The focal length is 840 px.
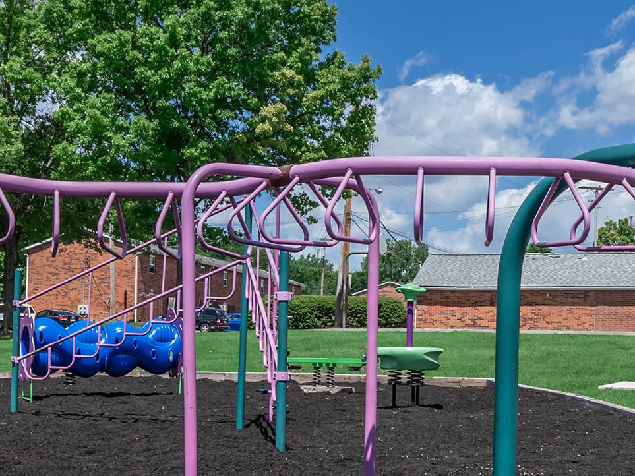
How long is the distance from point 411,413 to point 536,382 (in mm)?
5670

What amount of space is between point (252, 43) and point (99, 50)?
14.6 ft

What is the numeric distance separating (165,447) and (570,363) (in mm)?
14669

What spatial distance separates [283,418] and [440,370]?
11.2m

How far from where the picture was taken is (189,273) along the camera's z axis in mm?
4933

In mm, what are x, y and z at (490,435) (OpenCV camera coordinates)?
(1804, 2081, 8864)

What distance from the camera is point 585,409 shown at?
1091 centimetres

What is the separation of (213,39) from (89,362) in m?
15.2

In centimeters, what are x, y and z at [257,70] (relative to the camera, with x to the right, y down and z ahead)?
(-183, -501, 2544)

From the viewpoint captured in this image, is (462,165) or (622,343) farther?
(622,343)

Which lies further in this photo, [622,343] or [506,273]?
[622,343]

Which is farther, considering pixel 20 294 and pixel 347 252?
pixel 347 252

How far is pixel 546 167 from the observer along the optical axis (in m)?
4.23

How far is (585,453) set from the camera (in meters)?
7.81

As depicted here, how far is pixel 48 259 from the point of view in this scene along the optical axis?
40566 mm

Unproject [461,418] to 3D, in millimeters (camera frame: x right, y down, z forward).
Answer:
(1716, 2175, 10140)

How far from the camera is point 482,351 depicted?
24919 mm

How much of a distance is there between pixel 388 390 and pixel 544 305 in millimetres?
31146

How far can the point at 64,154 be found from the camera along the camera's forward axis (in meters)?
24.6

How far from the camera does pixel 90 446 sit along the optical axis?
7.68 meters

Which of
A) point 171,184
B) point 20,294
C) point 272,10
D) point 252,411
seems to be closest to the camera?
point 171,184

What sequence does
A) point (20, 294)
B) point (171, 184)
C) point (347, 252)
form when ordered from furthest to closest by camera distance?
point (347, 252), point (20, 294), point (171, 184)

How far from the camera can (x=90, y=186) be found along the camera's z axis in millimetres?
6190
